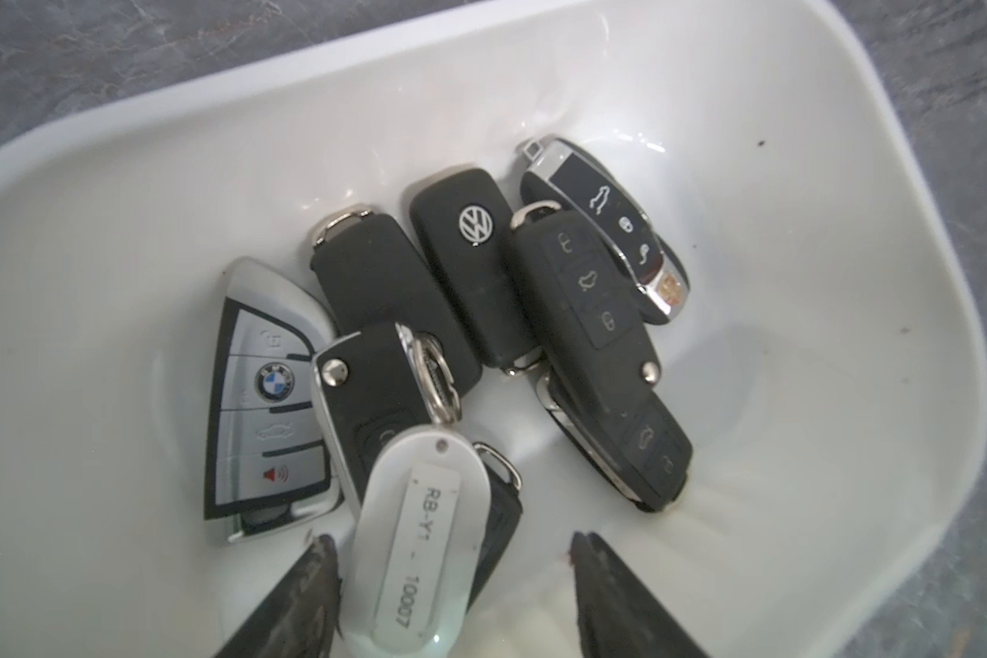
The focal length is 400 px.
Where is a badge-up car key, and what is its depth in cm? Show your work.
Pixel: (567, 178)
Opposite edges: (524, 146), (684, 303)
Size in the image = sqrt((684 - 524)**2 + (303 - 146)**2) = 224 px
Actual size ~ 8.5 cm
Depth = focal length * actual size / size in the image = 400 * 8.5 / 224 = 15.2 cm
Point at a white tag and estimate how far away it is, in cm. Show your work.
Pixel: (402, 620)
Opposite edges: (390, 553), (442, 563)
Size in the image = sqrt((442 - 390)**2 + (563 - 553)**2) = 53 px
Actual size ~ 1.2 cm
Depth = focal length * actual size / size in the image = 400 * 1.2 / 53 = 9.1 cm
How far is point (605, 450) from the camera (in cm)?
13.9
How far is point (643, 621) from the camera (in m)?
0.066
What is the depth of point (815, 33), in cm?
11.8
